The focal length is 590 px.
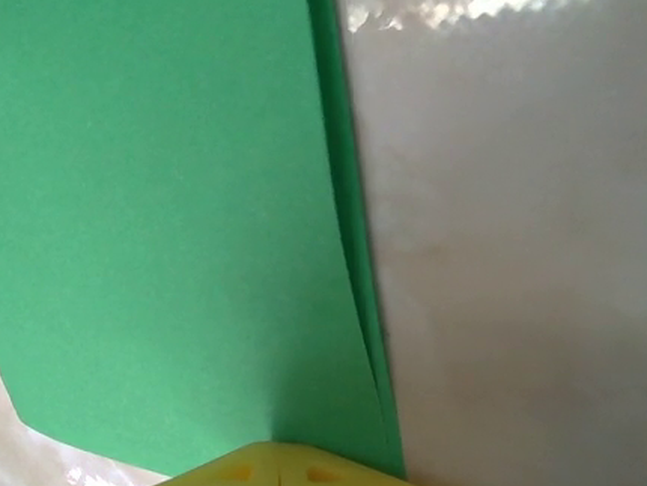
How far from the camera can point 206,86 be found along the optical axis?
68 millimetres

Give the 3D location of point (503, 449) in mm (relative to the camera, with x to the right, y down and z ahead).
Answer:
(21, 24, 69)

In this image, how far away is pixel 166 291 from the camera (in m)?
0.087

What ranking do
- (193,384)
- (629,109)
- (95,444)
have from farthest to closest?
(95,444), (193,384), (629,109)

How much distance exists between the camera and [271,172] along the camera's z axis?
0.069 m

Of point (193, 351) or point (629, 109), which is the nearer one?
point (629, 109)

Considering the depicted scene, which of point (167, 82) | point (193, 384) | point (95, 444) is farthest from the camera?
point (95, 444)

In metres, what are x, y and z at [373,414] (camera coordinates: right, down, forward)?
(0.006, 0.022, 0.076)

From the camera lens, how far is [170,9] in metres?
0.066

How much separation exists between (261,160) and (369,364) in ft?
0.092

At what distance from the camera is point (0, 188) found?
0.099m

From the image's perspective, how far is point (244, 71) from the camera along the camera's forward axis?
0.064 meters

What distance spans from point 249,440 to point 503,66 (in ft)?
0.216

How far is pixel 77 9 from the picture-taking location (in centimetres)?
7.4

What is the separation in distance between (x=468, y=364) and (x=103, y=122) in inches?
2.25

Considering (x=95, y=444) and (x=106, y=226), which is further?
(x=95, y=444)

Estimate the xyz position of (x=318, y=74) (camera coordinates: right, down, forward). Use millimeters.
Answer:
(-1, -17, 61)

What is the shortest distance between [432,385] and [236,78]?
4.2 centimetres

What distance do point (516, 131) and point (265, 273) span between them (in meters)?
0.035

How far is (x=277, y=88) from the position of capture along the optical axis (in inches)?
2.50

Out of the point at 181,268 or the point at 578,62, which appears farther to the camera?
the point at 181,268

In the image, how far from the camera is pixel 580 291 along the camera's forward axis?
5.8 centimetres
